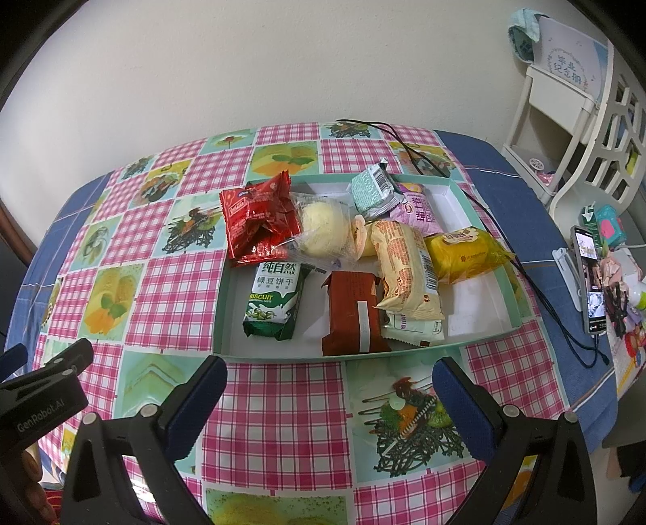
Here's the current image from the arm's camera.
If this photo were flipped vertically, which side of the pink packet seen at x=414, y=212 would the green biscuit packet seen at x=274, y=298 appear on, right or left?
left

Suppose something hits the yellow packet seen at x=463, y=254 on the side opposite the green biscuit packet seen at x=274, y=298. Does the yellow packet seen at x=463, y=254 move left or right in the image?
left

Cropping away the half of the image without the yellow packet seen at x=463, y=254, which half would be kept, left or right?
right

